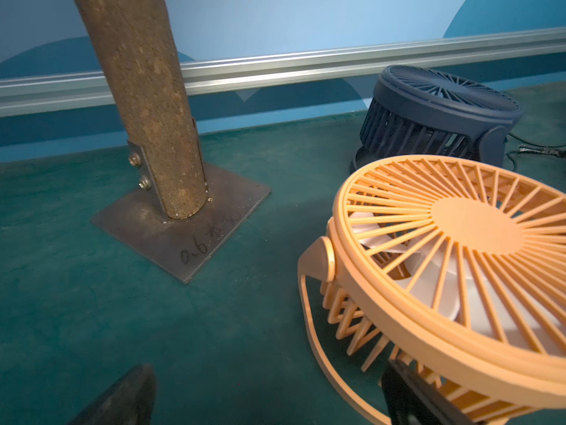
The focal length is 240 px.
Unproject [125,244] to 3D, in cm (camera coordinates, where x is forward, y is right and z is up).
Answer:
(21.9, -15.2, -2.9)

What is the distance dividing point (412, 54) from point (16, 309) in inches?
21.50

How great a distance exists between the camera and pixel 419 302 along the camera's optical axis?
0.087 meters

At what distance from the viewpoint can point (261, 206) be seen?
10.32 inches

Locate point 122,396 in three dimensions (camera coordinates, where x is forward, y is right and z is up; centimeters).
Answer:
(6.8, -5.0, -5.3)

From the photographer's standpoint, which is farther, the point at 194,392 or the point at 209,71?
the point at 209,71

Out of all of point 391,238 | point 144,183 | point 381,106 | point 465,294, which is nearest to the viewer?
point 465,294

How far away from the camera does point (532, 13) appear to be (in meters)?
0.456

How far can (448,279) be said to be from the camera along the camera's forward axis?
10.4cm

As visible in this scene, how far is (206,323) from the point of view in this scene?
17.3 cm

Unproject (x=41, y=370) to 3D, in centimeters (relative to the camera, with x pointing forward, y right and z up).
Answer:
(14.5, -16.3, -10.0)

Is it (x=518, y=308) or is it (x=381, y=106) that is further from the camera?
(x=381, y=106)

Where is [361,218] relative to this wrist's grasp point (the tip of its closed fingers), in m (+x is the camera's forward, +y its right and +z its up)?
(0.036, 0.046, 0.052)

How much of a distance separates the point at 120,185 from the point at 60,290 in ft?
0.422

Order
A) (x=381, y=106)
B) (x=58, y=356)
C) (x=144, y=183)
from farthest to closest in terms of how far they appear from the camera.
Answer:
1. (x=381, y=106)
2. (x=144, y=183)
3. (x=58, y=356)

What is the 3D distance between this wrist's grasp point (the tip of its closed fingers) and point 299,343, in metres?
0.082

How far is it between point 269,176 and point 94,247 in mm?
196

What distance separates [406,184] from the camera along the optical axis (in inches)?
6.16

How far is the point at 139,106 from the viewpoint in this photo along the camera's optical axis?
16.5 centimetres

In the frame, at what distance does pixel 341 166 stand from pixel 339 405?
9.58 inches

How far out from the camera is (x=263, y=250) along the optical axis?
22.1 cm

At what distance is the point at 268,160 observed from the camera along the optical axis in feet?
1.060

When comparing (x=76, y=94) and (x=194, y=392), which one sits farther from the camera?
(x=76, y=94)

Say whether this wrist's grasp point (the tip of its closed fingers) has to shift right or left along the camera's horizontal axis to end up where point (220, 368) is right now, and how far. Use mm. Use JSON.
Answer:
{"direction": "left", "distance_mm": 37}

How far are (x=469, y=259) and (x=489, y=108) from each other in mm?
165

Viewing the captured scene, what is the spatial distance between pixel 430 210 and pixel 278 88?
335 mm

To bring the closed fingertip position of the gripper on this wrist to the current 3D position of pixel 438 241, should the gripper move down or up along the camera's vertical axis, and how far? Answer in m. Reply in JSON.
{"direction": "up", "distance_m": 0.043}
